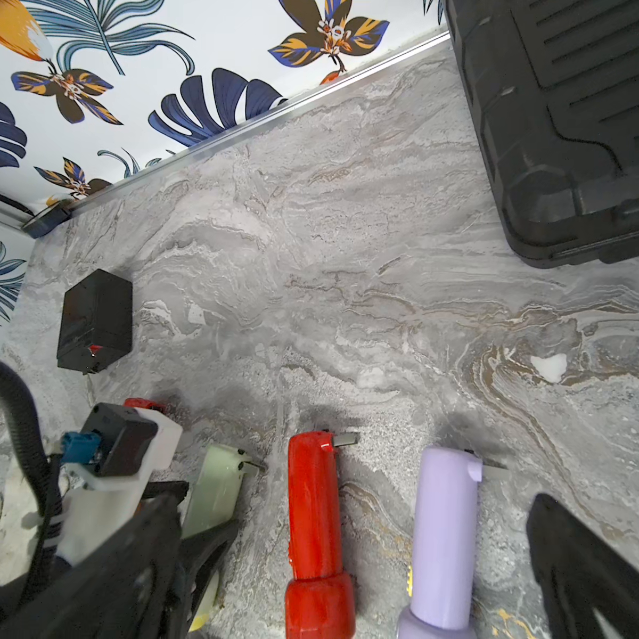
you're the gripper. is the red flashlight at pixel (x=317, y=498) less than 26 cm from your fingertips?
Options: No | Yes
Yes
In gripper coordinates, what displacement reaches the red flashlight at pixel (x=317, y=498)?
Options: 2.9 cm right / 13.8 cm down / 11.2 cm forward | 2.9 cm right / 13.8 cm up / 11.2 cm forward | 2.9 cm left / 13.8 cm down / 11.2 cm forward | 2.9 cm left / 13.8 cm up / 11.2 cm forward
2.9 cm left / 13.8 cm down / 11.2 cm forward
